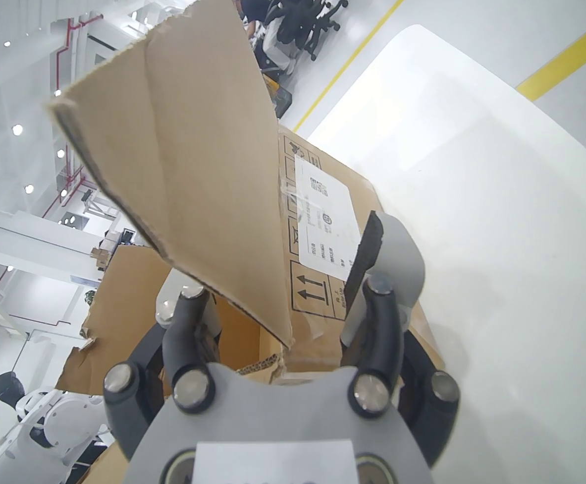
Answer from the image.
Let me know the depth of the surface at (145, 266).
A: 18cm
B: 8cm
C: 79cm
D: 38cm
D: 38cm
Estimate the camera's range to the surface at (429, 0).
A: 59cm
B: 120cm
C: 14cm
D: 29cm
B: 120cm
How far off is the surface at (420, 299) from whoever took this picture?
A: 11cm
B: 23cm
B: 23cm
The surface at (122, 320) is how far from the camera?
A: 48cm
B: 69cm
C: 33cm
C: 33cm
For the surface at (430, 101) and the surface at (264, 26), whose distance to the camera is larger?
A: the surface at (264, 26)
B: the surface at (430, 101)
A: the surface at (264, 26)
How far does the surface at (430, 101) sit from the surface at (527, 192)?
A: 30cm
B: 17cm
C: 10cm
B: 17cm
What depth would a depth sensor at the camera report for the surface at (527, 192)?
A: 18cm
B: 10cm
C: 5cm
A: 18cm
